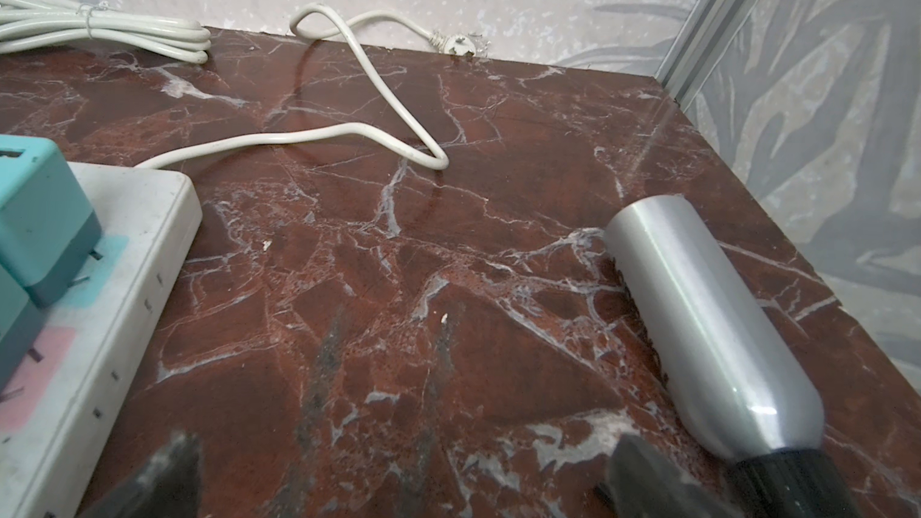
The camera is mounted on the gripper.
Along the gripper's pointing direction, how far is the fingertip plane from the teal charger plug located at (9, 191)? Report lengths in m. Roughly is fine. Answer in a sentence.
The teal charger plug located at (9, 191) is 0.06 metres ahead.

Determine whether the white power strip located at (21, 475) is within 0.22 metres of the end-effector fingertips. Yes or no?
yes

Determine the left-right offset of the teal charger plug located at (9, 191) from the fingertips. Report lengths in m. Roughly is fine. Tell me briefly.
Looks like 0.12 metres left.

